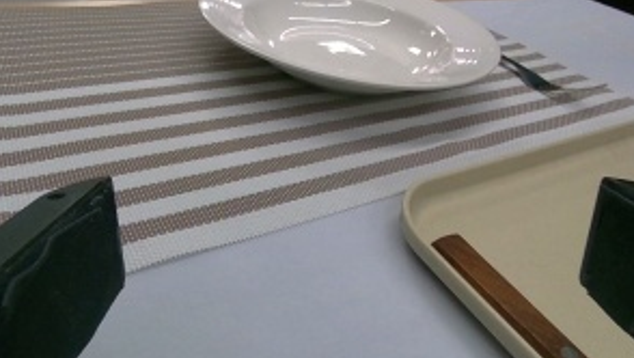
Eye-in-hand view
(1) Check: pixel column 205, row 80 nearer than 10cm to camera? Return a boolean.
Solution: false
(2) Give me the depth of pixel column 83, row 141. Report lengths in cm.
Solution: roughly 23.0cm
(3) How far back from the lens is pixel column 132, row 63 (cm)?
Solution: roughly 30.6cm
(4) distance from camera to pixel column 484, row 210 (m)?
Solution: roughly 0.234m
